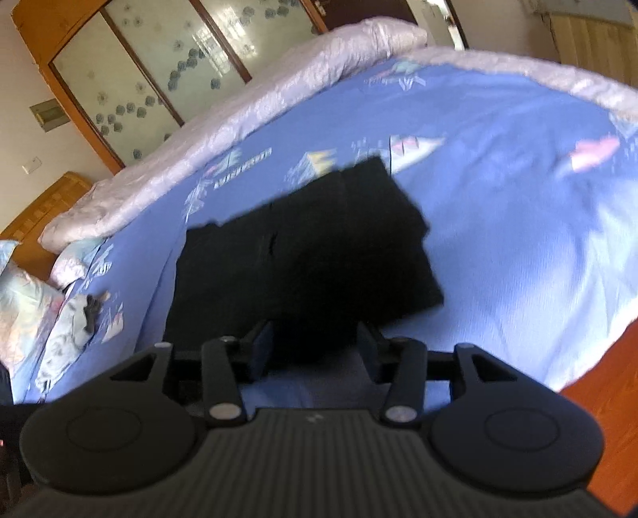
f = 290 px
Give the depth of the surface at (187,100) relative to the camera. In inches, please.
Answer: about 79.7 in
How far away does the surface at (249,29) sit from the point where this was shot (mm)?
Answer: about 1743 mm
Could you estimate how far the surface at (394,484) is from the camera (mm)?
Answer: about 37 mm
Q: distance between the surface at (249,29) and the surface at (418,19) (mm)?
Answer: about 1598 mm
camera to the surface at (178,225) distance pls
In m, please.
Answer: about 0.625 m
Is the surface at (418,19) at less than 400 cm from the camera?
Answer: yes
